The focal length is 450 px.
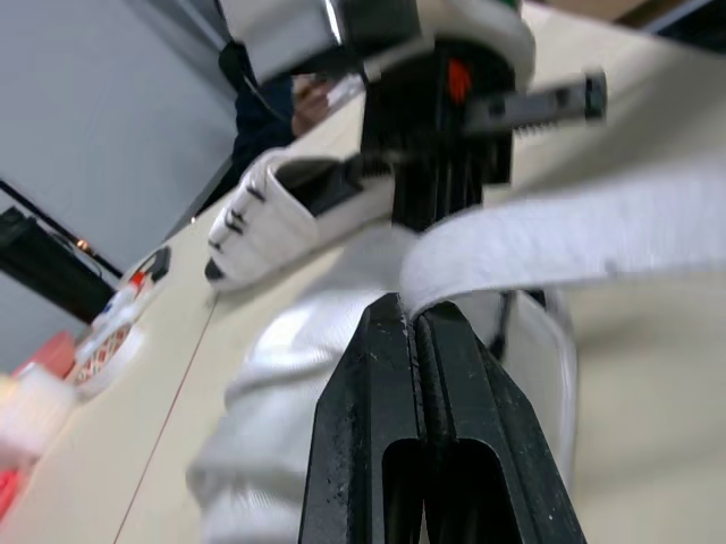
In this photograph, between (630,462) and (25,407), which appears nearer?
(630,462)

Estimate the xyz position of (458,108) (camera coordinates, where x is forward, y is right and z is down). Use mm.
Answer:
(148, 30, -54)

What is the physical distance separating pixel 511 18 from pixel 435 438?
0.489ft

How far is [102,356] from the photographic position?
1.710ft

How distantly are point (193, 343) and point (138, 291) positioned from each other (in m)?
0.330

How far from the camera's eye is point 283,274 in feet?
1.196

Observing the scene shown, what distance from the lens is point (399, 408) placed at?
0.061m

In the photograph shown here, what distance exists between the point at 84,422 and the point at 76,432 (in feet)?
0.037

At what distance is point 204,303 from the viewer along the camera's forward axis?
17.70 inches

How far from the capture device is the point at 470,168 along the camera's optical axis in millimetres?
160

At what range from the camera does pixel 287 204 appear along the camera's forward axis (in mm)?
324

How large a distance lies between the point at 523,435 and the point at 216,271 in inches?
13.80

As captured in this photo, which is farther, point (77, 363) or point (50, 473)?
point (77, 363)

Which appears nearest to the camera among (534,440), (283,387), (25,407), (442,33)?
(534,440)

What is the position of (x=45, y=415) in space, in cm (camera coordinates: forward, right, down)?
(47.2, -34.4, 15.4)

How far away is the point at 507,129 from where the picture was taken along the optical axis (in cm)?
14.2

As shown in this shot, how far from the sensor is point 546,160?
240 millimetres

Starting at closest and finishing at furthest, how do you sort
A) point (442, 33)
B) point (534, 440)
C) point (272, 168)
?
point (534, 440) < point (442, 33) < point (272, 168)

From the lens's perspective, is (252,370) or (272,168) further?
(272,168)

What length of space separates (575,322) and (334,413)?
4.96 inches

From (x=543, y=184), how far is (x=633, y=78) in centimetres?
9.2

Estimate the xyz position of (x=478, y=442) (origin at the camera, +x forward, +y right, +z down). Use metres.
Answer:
(0.058, 0.014, 0.022)

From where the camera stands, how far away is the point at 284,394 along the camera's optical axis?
110mm
